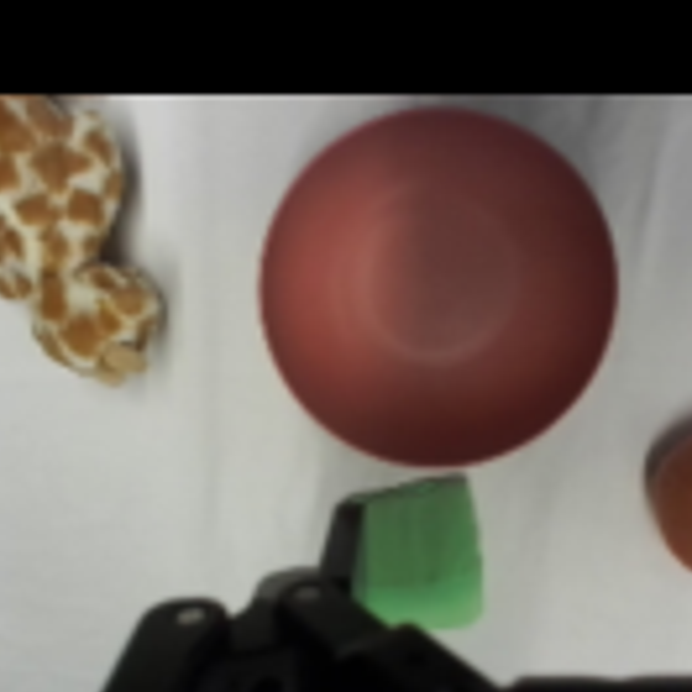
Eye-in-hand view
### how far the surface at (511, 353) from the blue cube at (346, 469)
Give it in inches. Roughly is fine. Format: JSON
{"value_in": null}

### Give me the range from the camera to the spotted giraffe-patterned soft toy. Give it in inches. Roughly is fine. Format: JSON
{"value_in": 14}

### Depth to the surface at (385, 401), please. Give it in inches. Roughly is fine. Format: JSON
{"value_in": 14}

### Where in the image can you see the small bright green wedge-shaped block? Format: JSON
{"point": [416, 553]}

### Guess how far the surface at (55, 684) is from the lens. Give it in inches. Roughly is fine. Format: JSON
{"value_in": 18}

